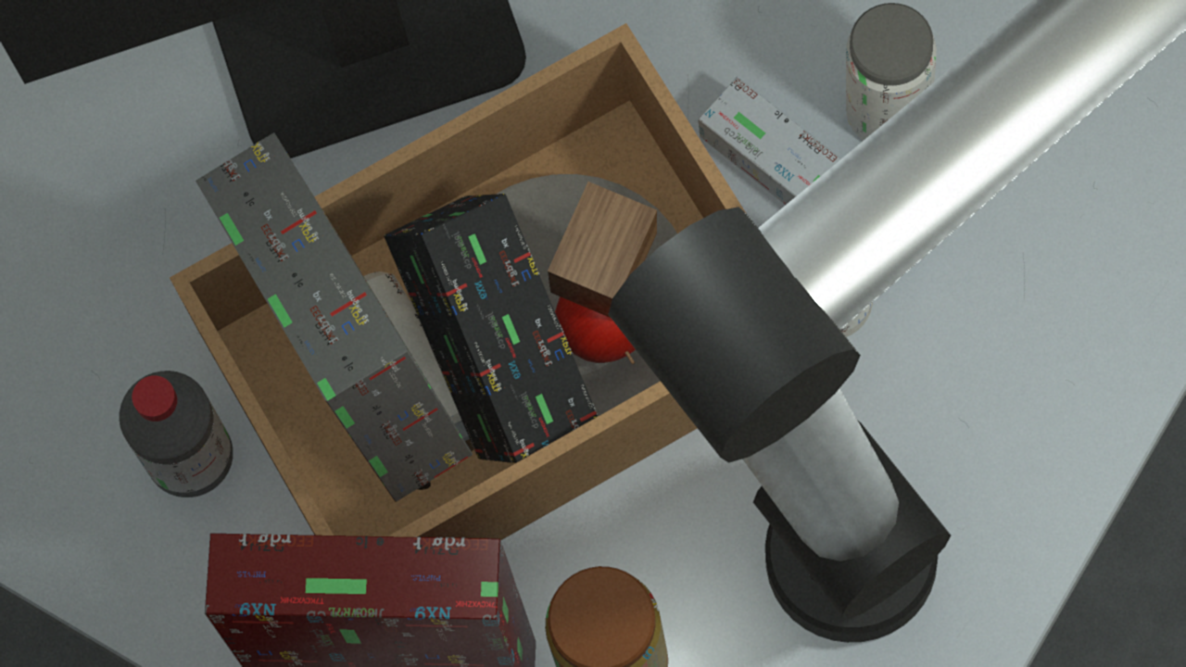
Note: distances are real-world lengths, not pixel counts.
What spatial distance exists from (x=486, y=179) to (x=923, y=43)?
357mm

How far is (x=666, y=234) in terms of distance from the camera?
2751 millimetres

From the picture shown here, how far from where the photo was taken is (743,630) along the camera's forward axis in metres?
2.68

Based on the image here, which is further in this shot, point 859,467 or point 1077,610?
point 1077,610

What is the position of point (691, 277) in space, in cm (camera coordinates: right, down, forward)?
(5.3, -3.0, 198.4)

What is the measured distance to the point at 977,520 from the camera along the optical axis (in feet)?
8.84

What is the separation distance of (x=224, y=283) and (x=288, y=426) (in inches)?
4.84

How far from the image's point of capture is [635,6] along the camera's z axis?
2.83m

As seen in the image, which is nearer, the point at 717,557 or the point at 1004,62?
the point at 1004,62

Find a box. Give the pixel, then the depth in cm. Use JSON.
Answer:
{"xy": [366, 601], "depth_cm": 239.8}

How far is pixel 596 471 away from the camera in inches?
105.82

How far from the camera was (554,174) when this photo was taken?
9.084 ft

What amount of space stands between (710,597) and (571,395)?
0.625 ft

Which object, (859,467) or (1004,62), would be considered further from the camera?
(859,467)

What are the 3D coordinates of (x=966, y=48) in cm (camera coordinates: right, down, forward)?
(28.3, -21.6, 280.7)

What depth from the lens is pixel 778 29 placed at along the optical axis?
2.82 metres

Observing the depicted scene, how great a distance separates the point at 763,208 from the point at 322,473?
15.12 inches

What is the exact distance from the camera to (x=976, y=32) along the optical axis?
9.220 ft
